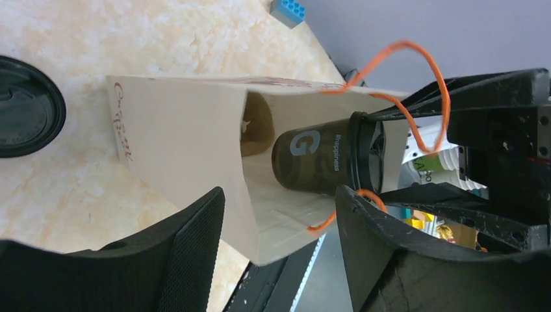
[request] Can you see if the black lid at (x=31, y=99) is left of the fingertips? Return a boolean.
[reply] True
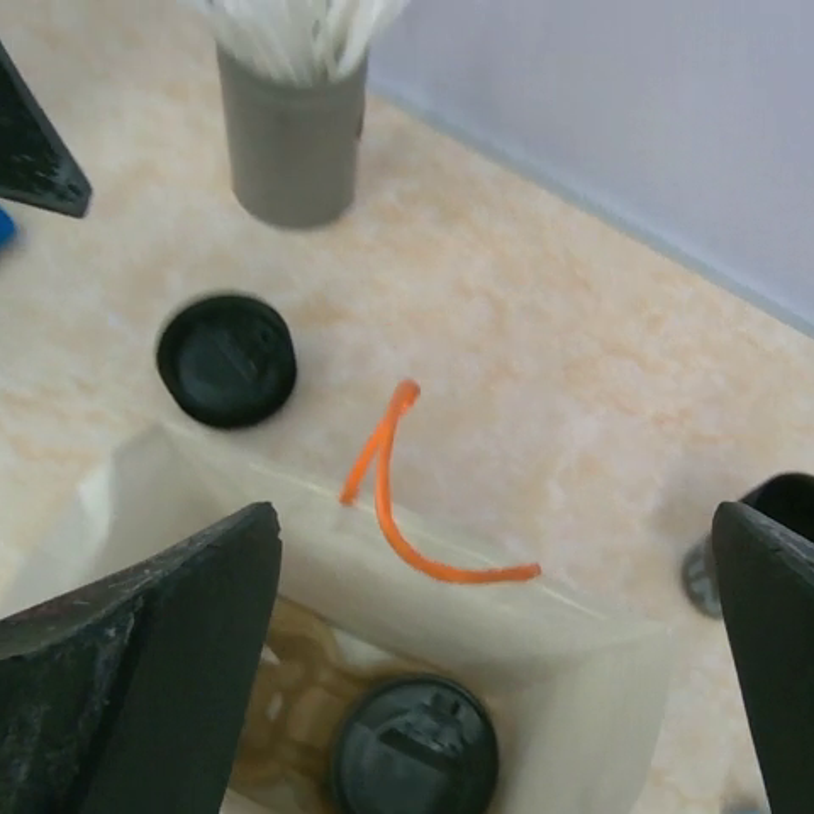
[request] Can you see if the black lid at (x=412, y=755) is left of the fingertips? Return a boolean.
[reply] True
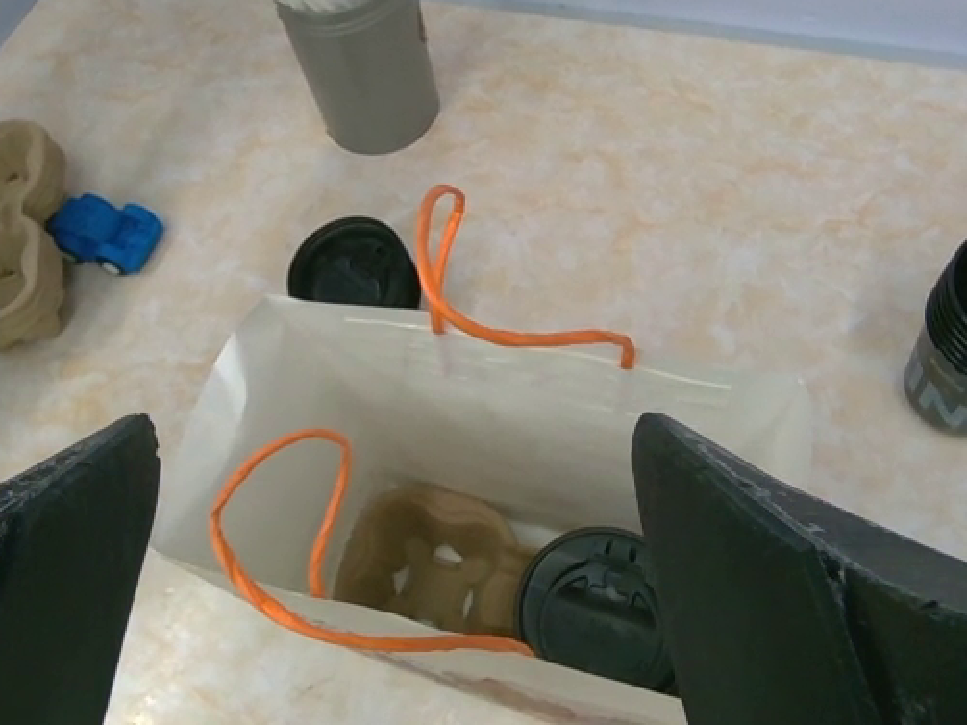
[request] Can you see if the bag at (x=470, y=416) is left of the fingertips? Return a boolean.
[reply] False
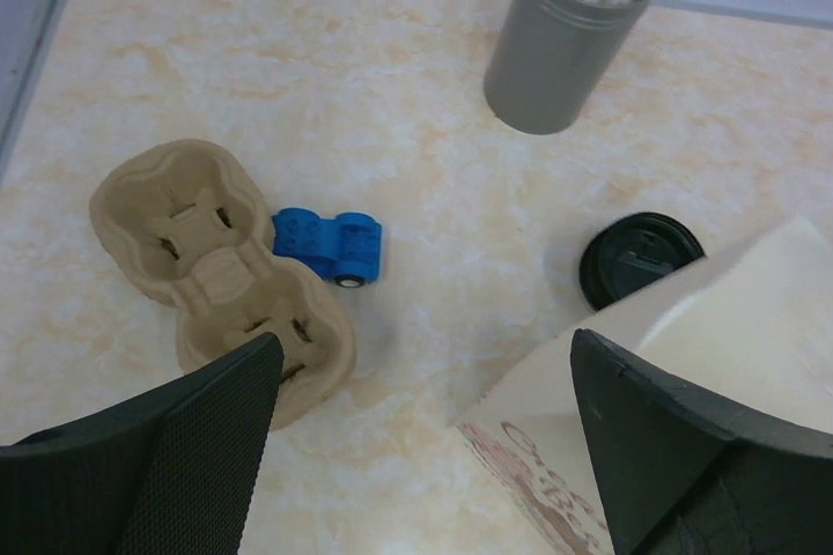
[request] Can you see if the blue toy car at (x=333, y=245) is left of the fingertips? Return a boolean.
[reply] True
